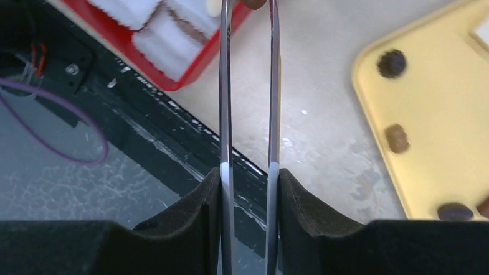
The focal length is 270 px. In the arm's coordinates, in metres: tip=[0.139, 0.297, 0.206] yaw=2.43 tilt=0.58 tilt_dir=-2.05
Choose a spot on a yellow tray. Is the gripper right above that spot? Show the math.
Yellow tray: pixel (449, 96)
Spot straight below the gripper: (275, 106)
Error right in the picture ≈ 0.192 m
Error up in the picture ≈ 0.018 m
Picture right, in the arm's axes = (cos(yaw), sin(yaw)) = (cos(2.43), sin(2.43)) = (-0.757, 0.653)
Picture up, in the arm's axes = (-sin(yaw), cos(yaw)) = (-0.653, -0.757)
Move = error right · picture right + error up · picture up = 0.192 · (-0.757, 0.653) + 0.018 · (-0.653, -0.757) = (-0.157, 0.112) m
New position = tip + move = (0.139, 0.297) + (-0.157, 0.112) = (-0.018, 0.409) m
Length of the move = √((-0.157)² + 0.112²) = 0.193 m
Lined up (within 0.02 m)? 0.193 ≥ 0.02, so no
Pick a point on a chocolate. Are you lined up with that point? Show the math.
Chocolate: pixel (453, 211)
Spot straight below the gripper: (275, 106)
Error right in the picture ≈ 0.221 m
Error up in the picture ≈ -0.120 m
Picture right, in the arm's axes = (cos(yaw), sin(yaw)) = (cos(2.43), sin(2.43)) = (-0.757, 0.653)
Picture up, in the arm's axes = (-sin(yaw), cos(yaw)) = (-0.653, -0.757)
Move = error right · picture right + error up · picture up = 0.221 · (-0.757, 0.653) + (-0.120) · (-0.653, -0.757) = (-0.089, 0.235) m
New position = tip + move = (0.139, 0.297) + (-0.089, 0.235) = (0.050, 0.532) m
Length of the move = √((-0.089)² + 0.235²) = 0.251 m
Lined up (within 0.02 m)? 0.251 ≥ 0.02, so no
